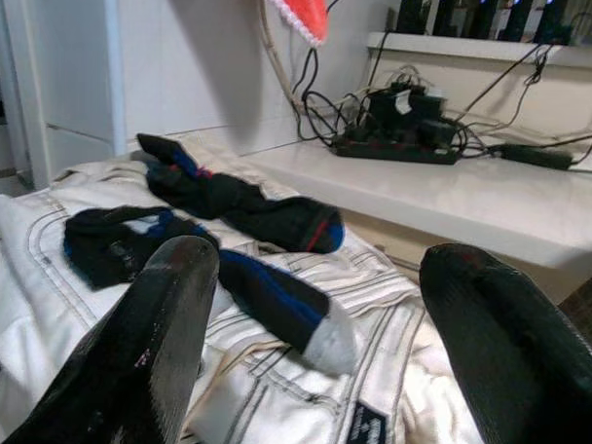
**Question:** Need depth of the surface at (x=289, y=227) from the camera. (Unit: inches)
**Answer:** 13.6in

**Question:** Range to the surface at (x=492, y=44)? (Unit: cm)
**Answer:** 87.2cm

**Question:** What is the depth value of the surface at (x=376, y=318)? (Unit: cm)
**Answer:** 31.9cm

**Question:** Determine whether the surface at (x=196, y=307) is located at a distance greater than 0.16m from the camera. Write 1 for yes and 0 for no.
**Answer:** 0

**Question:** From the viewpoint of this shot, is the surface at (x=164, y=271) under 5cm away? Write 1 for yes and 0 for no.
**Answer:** 0

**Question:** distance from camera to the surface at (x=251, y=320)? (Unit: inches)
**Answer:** 9.8in

